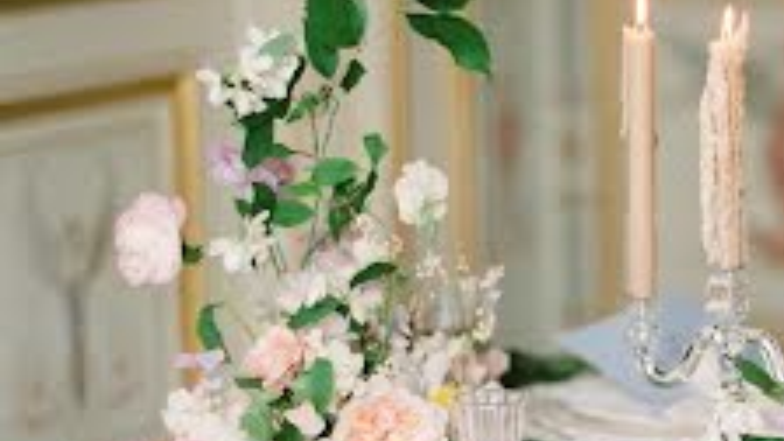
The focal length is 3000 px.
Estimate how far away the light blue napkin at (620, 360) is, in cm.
269.5
